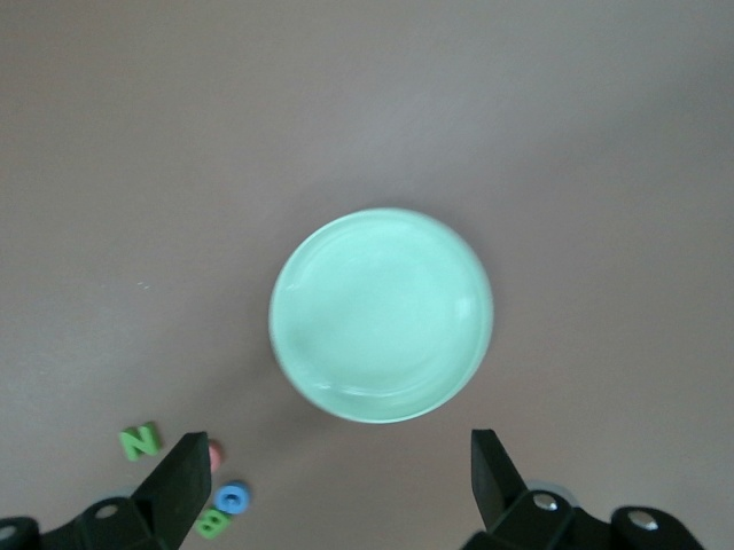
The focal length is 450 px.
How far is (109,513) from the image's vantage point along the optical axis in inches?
4.00

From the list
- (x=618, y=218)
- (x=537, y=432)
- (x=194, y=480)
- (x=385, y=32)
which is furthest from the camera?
(x=537, y=432)

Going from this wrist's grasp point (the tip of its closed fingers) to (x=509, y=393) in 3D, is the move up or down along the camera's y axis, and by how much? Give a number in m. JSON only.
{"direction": "down", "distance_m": 0.057}

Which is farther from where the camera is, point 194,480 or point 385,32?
point 385,32

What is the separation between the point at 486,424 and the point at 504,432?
0.067ft

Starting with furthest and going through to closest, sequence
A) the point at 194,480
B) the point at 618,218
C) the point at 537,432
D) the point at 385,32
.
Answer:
the point at 537,432, the point at 618,218, the point at 385,32, the point at 194,480

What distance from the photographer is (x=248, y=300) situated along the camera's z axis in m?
0.420

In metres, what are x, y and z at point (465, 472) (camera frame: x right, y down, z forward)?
(0.098, 0.201, 0.453)

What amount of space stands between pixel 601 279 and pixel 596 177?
97 mm

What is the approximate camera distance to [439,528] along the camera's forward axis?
0.462 meters

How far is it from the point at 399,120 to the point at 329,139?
65 mm

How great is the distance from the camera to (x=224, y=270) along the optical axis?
0.415 meters

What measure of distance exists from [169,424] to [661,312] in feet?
1.633

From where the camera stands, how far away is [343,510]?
45.6 cm

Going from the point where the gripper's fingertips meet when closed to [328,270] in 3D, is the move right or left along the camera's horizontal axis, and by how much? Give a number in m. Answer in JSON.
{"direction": "left", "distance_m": 0.027}

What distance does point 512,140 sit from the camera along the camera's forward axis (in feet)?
1.325

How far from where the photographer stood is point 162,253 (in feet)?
1.347

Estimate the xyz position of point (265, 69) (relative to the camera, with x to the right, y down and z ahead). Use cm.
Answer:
(-9.2, -18.3, 38.9)

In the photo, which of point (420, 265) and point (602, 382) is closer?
point (420, 265)

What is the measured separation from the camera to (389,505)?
457mm

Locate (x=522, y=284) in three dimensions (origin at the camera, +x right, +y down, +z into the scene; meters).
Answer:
(0.147, 0.008, 0.425)

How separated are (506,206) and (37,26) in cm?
44.0

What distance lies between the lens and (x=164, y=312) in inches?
16.49

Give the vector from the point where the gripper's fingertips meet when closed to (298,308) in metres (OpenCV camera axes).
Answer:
(-0.055, -0.030, 0.250)

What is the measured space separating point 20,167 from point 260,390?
298 millimetres

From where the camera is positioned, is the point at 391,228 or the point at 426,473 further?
the point at 426,473

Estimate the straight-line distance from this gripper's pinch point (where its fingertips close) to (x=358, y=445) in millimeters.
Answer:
302
